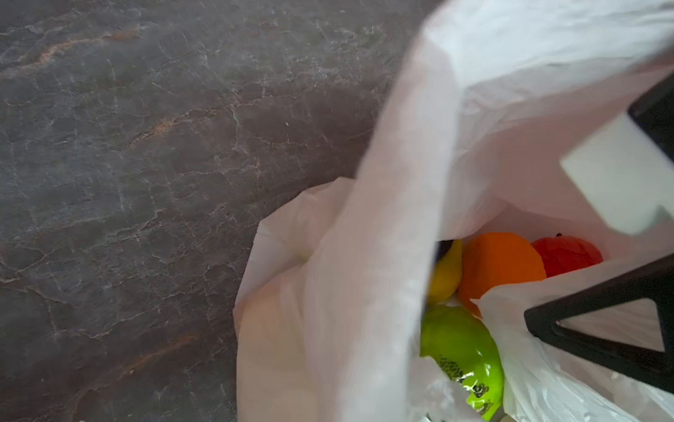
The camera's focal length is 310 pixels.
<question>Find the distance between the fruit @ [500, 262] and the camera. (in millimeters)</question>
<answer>roughly 241mm</answer>
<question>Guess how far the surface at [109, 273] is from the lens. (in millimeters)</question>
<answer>roughly 236mm</answer>
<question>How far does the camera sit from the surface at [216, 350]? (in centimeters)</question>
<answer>roughly 23.2cm</answer>
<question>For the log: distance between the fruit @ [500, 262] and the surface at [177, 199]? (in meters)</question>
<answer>roughly 0.266m</answer>
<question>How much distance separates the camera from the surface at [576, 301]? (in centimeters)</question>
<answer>roughly 15.8cm</answer>
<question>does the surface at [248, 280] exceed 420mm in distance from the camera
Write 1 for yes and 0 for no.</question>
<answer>0</answer>
